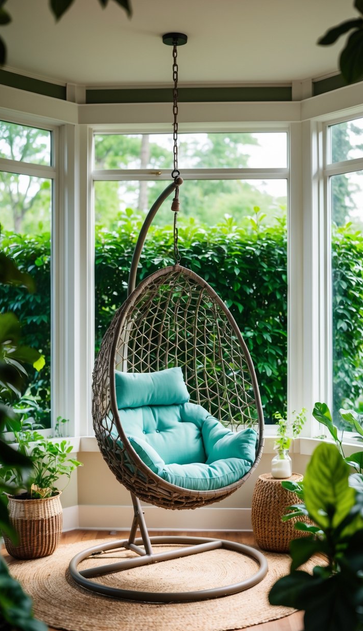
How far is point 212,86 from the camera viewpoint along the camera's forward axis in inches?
164

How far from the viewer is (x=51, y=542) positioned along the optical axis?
3.49m

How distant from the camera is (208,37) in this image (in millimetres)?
3419

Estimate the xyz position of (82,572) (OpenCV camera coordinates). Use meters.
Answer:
(-0.46, 1.19, 3.06)

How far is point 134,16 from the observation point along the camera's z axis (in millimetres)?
3174

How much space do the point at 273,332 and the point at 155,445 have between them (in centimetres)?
119

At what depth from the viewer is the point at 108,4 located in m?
3.02

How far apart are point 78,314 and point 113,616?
1986 mm

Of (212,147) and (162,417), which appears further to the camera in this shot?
(212,147)

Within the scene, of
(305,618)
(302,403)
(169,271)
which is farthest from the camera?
(302,403)

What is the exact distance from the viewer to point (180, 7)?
311 cm

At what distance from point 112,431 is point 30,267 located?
1536mm

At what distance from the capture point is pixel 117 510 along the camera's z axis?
4064mm

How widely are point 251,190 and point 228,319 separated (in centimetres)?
115

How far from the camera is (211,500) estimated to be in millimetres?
2996

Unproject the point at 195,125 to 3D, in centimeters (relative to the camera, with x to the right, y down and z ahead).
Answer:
(9, -120, 421)

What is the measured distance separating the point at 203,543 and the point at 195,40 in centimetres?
265

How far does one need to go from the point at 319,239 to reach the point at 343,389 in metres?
0.93

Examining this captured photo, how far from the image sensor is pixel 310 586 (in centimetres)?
103

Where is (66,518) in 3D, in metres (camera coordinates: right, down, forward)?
(-0.70, 1.24, 4.03)

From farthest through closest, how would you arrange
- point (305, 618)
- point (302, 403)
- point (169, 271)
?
point (302, 403)
point (169, 271)
point (305, 618)

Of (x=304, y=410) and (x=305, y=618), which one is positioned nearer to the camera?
(x=305, y=618)
